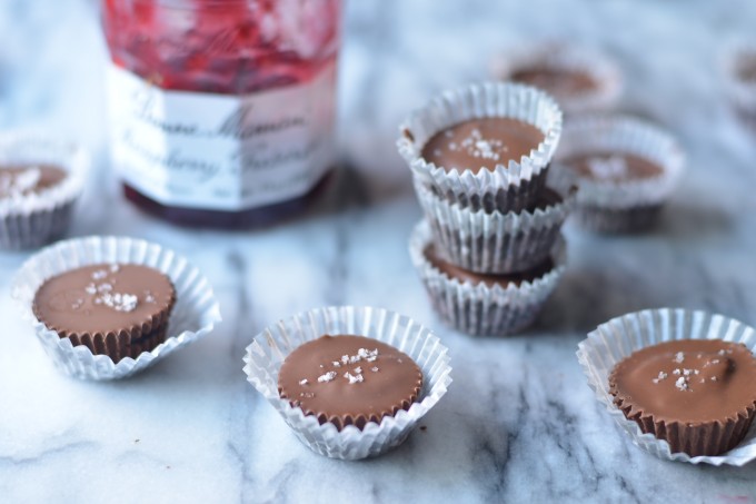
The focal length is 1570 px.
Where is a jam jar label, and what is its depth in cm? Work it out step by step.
Pixel: (221, 141)
Endpoints: (112, 141), (332, 141)
Span in the image = 332 - 112 = 220 px
Actual span ≈ 6.4 cm
Depth = focal length × actual span / span in the image = 1570 × 6.4 / 220 = 45.7 cm
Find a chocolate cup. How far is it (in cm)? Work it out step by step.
Pixel: (483, 297)
Endpoints: (423, 283), (543, 305)
Span in the image = √((543 - 423)² + (305 - 283)²) = 122 px
Actual span ≈ 3.3 cm
Depth = focal length × actual span / span in the image = 1570 × 3.3 / 122 = 42.5 cm
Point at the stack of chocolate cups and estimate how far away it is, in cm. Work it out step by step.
Pixel: (487, 205)
Endpoints: (483, 85), (491, 334)
Span in the image = √((491 - 483)² + (334 - 85)²) = 249 px
Actual span ≈ 6.7 cm
Depth = focal length × actual span / span in the image = 1570 × 6.7 / 249 = 42.2 cm
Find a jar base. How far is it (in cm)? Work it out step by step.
Pixel: (231, 216)
Endpoints: (129, 200), (320, 198)
Span in the image = √((320 - 129)² + (200 - 198)²) = 191 px
Actual span ≈ 5.7 cm
Depth = focal length × actual span / span in the image = 1570 × 5.7 / 191 = 46.9 cm
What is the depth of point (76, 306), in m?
0.412
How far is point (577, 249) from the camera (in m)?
0.474
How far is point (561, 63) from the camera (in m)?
0.563
